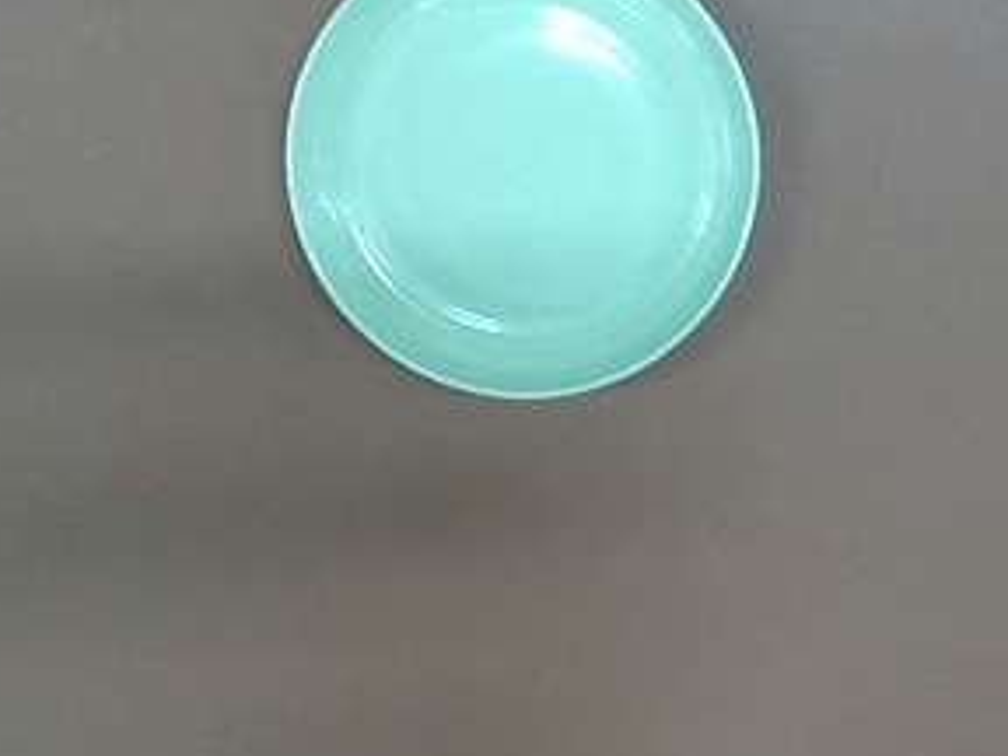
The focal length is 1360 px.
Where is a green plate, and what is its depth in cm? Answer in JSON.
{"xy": [523, 159], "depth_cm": 58.7}
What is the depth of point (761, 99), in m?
0.583
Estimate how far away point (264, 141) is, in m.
0.590
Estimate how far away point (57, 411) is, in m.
0.619
